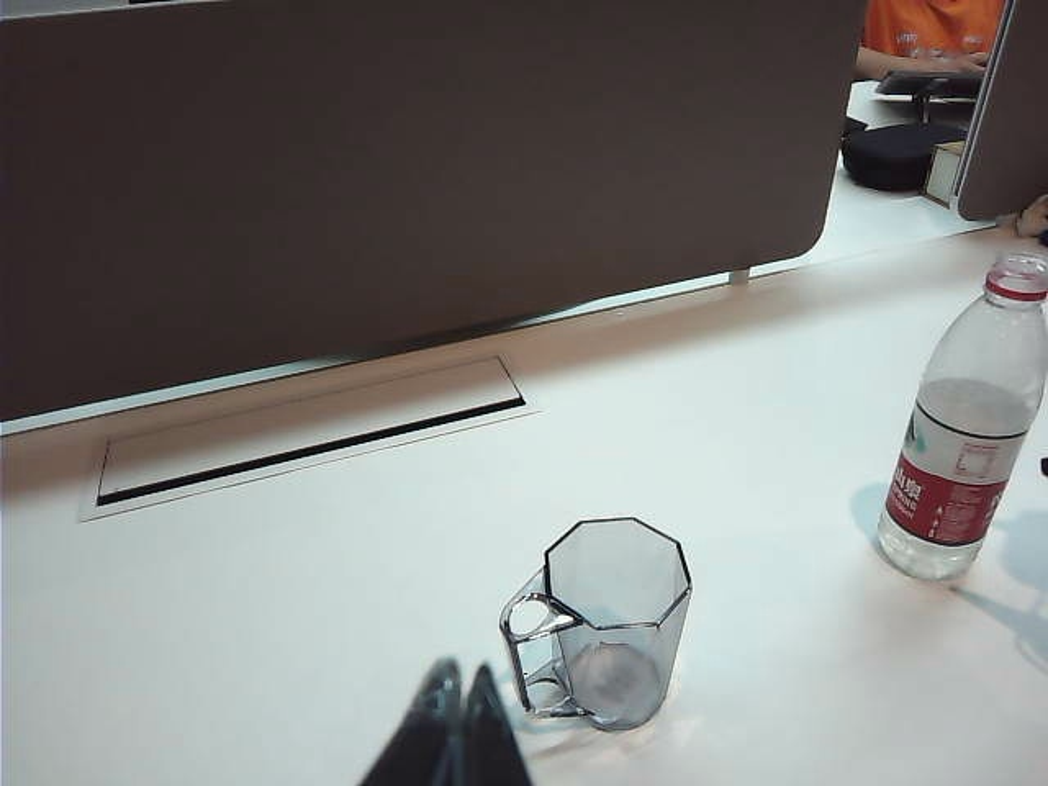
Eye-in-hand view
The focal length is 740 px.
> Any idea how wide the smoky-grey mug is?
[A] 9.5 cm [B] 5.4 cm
A
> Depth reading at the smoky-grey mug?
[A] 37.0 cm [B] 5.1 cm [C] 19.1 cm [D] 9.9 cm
A
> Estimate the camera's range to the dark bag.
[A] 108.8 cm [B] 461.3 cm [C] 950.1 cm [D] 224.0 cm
A
